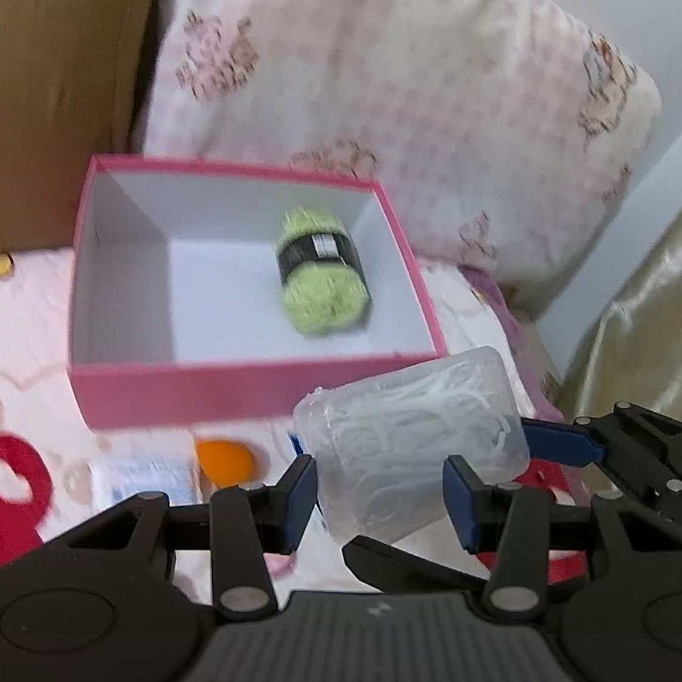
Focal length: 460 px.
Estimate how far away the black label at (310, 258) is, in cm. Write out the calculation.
Actual size ≈ 7.6 cm
Endpoints: (278, 260), (358, 256)
Size in the image = √((358 − 278)² + (260 − 256)²) = 80 px
Distance = focal length × actual size ÷ size in the image = 460 × 7.6 ÷ 80 = 43.7 cm
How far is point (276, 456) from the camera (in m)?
0.377
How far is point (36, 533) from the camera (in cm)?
25.3
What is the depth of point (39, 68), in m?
0.223
